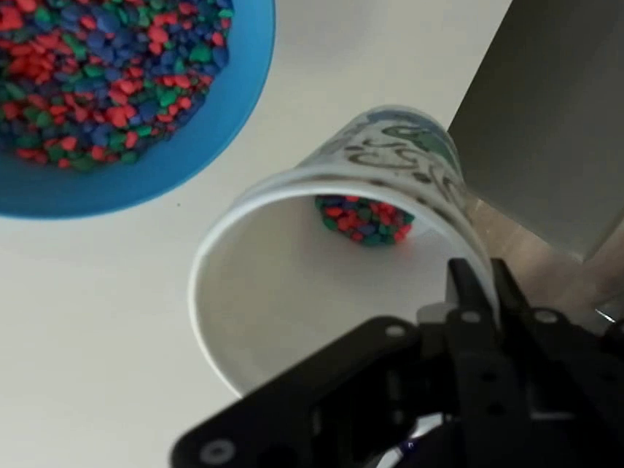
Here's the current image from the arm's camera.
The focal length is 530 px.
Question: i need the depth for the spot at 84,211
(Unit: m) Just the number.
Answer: 0.276

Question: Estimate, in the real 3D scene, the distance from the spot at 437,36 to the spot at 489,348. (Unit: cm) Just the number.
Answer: 33.1

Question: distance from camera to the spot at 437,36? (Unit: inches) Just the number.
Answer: 15.2

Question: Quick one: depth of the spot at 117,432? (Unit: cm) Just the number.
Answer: 50.7

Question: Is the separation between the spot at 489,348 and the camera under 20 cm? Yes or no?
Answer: yes

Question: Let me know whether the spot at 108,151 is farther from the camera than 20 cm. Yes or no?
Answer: yes

